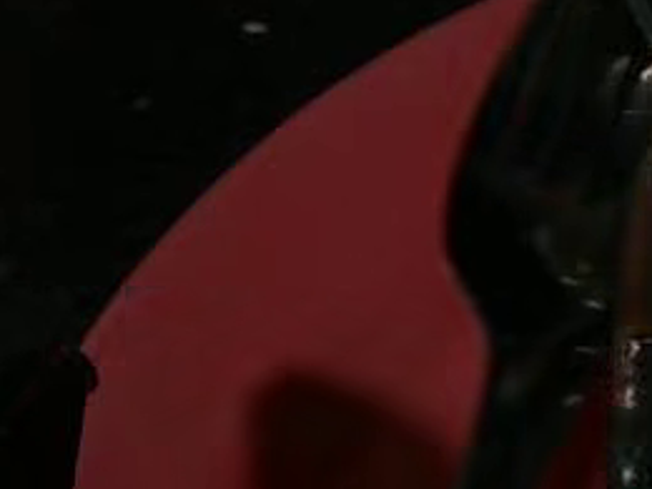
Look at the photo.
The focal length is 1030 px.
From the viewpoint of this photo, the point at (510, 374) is 13.1 centimeters away.
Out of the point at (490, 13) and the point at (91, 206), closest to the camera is the point at (490, 13).
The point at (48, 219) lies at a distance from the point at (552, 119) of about 11.1 centimeters.
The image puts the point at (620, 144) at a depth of 12.9 centimeters.
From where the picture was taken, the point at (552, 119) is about 13.3 centimeters away.
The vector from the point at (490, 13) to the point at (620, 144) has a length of 2.7 centimeters.
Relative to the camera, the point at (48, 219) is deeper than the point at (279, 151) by 5.6 centimeters.
